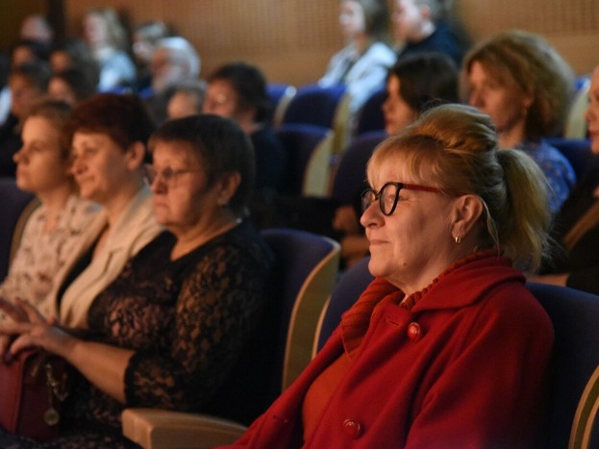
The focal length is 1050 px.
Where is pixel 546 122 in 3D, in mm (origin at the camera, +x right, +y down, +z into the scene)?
(727, -300, 3116)

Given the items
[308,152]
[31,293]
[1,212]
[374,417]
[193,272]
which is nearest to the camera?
[374,417]

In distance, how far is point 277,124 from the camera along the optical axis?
6217mm

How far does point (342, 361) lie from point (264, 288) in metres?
0.54

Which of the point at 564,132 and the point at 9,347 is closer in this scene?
the point at 9,347

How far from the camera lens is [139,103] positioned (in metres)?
3.02

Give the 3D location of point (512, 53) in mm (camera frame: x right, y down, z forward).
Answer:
(638, -512, 3161)

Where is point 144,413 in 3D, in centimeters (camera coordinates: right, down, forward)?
(-32, 40, 220)

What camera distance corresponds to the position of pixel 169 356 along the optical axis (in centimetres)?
235

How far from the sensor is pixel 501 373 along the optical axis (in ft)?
5.09

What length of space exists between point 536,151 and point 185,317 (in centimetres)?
128

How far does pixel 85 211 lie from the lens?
10.3 feet

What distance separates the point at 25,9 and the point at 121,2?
1.87 metres

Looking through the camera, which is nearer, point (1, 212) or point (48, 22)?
point (1, 212)

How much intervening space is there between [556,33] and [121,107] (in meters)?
3.72

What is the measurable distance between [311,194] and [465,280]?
9.22 feet

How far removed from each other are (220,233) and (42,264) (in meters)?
0.87

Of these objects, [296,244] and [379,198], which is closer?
[379,198]

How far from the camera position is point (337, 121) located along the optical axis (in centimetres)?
585

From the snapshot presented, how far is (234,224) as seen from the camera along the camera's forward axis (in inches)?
99.1

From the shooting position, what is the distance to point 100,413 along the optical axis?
247 cm

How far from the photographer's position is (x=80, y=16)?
382 inches

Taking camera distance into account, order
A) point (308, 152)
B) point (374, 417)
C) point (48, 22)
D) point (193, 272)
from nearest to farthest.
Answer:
point (374, 417) → point (193, 272) → point (308, 152) → point (48, 22)
